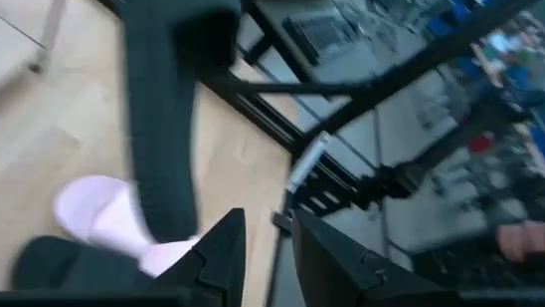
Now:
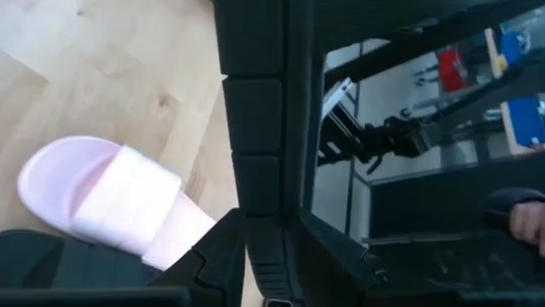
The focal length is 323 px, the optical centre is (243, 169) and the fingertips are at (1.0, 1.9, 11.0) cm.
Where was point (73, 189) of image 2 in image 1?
[93, 210]
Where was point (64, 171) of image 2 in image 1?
[87, 199]
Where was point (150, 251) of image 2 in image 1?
[146, 259]
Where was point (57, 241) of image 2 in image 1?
[75, 247]
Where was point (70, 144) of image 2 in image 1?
[92, 180]
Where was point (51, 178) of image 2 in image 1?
[77, 202]
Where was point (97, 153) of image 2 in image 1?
[112, 188]
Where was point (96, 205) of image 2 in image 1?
[110, 222]
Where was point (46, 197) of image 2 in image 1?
[73, 215]
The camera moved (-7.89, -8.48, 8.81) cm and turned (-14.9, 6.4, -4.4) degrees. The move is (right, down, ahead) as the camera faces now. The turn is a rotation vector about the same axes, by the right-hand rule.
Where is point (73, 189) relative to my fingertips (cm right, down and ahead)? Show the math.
Same point in image 1: (93, 210)
Lens distortion: small
Corrected for the turn = (93, 210) rotated by (14.9, -6.4, 4.4) degrees = (46, 111)
Shift in y = 111 - 189 = -78 px
Pixels from centre = 111 - 169 = -58 px
Depth = (focal length * move down - pixels from centre * move ahead) / shift = (323 * (-8.48) - (-58) * 8.81) / (-78) = (-2739.04 - (-510.98)) / (-78) = -2228.06 / (-78) = 28.6 cm
Right of the camera ~ -15.2 cm
Down from the camera ~ 1.8 cm
From the fingertips = (right, down, depth) - fingertips = (-15.2, 1.8, 28.6) - (1.0, 1.9, 11.0) = (-16.2, -0.1, 17.6) cm
Is that point where the fingertips would close? no
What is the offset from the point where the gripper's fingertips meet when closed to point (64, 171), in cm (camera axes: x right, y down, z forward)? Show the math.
Same point in image 1: (87, 199)
Lens distortion: small
Corrected for the turn = (87, 199) rotated by (14.9, -6.4, 4.4) degrees = (38, 99)
Shift in y = 99 - 171 = -72 px
Pixels from centre = 99 - 169 = -70 px
Depth = (focal length * move down - pixels from centre * move ahead) / shift = (323 * (-8.48) - (-70) * 8.81) / (-72) = (-2739.04 - (-616.7)) / (-72) = -2122.34 / (-72) = 29.5 cm
Right of the camera = (x - centre x) * depth / focal length = (64 - 243) * 29.5 / 323 = -16.3 cm
Down from the camera = (y - centre y) * depth / focal length = (171 - 169) * 29.5 / 323 = 0.2 cm
From the fingertips = (right, down, depth) - fingertips = (-16.3, 0.2, 29.5) - (1.0, 1.9, 11.0) = (-17.3, -1.7, 18.5) cm
Is that point where the fingertips would close? no
